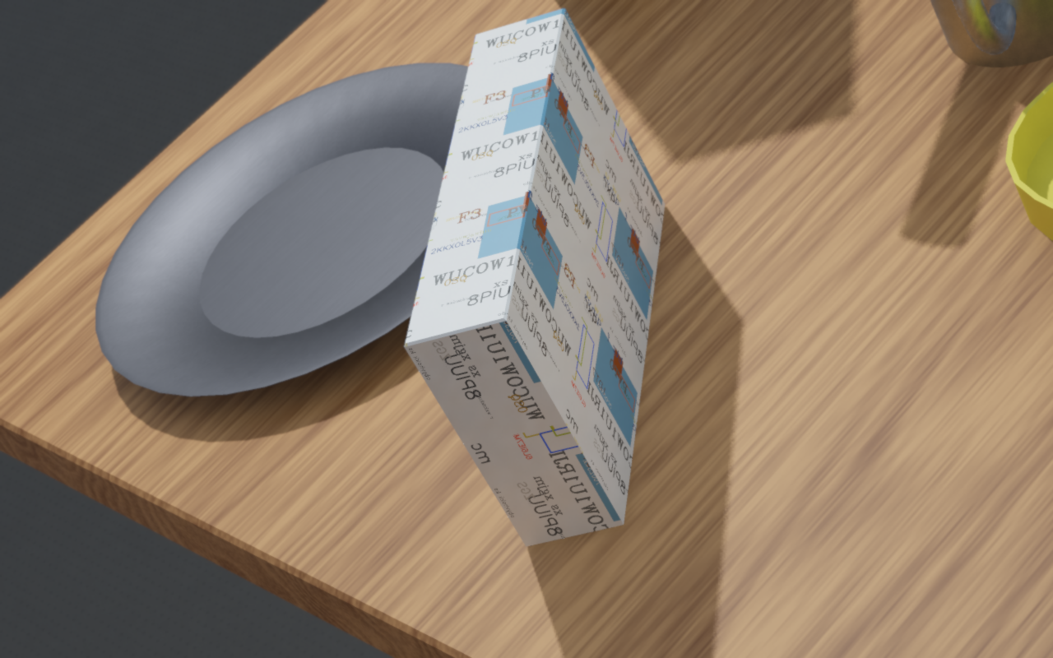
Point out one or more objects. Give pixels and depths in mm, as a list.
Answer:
- plate [285, 238]: 1131 mm

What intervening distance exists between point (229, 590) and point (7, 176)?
0.777 meters

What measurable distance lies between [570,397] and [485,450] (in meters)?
0.033

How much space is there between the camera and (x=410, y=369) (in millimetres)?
1030

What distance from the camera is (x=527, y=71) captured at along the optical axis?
96.0cm

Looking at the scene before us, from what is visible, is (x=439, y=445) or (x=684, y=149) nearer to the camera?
(x=439, y=445)

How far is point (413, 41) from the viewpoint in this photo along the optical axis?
47.91 inches

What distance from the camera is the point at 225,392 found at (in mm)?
1044

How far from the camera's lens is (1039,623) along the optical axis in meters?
0.800

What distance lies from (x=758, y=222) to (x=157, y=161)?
0.346 meters

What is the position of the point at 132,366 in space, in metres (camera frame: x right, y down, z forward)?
(-0.160, 0.015, 1.088)

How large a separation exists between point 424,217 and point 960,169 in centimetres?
23.3

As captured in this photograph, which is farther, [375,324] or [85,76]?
[85,76]

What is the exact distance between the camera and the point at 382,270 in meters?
1.082

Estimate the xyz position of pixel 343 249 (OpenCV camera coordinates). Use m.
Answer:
(-0.075, -0.033, 1.105)

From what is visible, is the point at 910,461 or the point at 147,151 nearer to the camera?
the point at 910,461

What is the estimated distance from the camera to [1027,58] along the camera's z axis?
1007 mm

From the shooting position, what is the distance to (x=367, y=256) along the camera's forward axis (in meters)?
1.094
